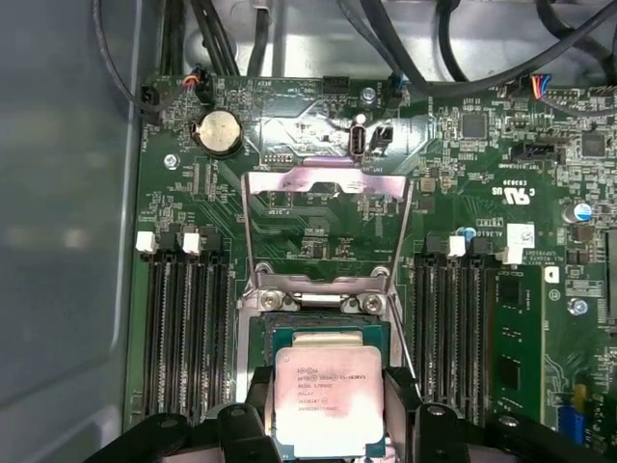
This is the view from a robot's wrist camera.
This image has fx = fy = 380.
Give a pixel on the coin battery, and its distance along the optical axis in inches.
Answer: (219, 131), 7.1 inches
Is the spot at (134, 387) less than 3.7 inches from the camera? Reply YES or NO.
Answer: NO
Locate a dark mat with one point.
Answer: I can't spot any dark mat.
